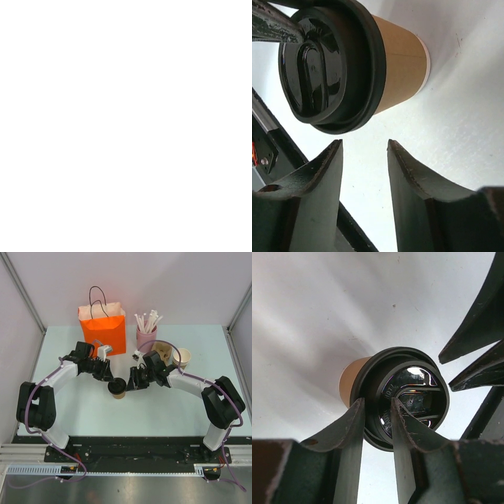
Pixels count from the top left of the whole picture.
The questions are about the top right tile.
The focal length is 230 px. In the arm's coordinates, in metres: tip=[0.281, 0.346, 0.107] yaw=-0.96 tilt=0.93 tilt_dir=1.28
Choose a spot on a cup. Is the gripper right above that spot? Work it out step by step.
Cup: pixel (397, 62)
Going straight down, the gripper lands at: (426, 121)
Gap right in the picture ≈ 0.012 m, ignoring height (the point only appears left of the landing spot because of the viewpoint)
Gap up in the picture ≈ 0.050 m
Picture right, in the arm's axes = (cos(yaw), sin(yaw)) = (cos(-0.96), sin(-0.96)) = (0.574, -0.819)
Picture up, in the arm's axes = (-sin(yaw), cos(yaw)) = (0.819, 0.574)
Move = gap right · picture right + gap up · picture up = 0.012 · (0.574, -0.819) + 0.050 · (0.819, 0.574) = (0.048, 0.019) m
Target = tip + move = (0.281, 0.346) + (0.048, 0.019) = (0.329, 0.365) m
Length of the move = √(0.048² + 0.019²) = 0.052 m
Lined up (within 0.02 m)? 0.052 ≥ 0.02, so no
